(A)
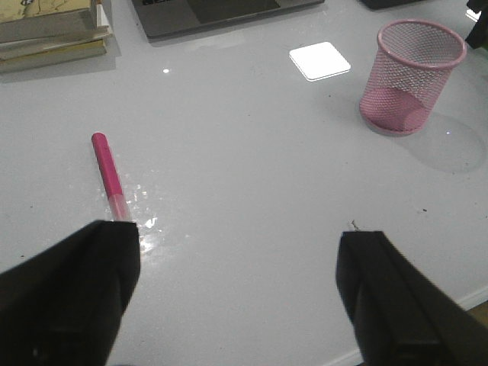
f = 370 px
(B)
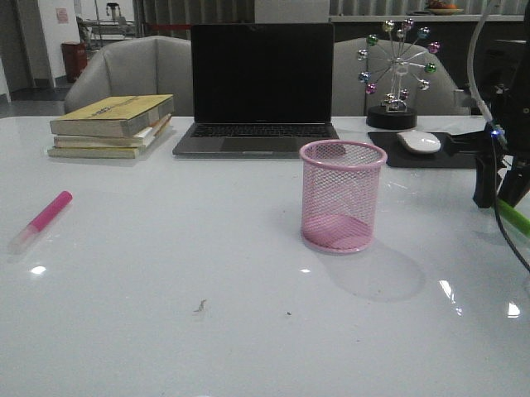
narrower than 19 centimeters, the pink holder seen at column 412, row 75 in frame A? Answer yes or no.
yes
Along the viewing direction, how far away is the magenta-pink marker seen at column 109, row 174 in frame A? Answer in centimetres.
approximately 39.1 centimeters
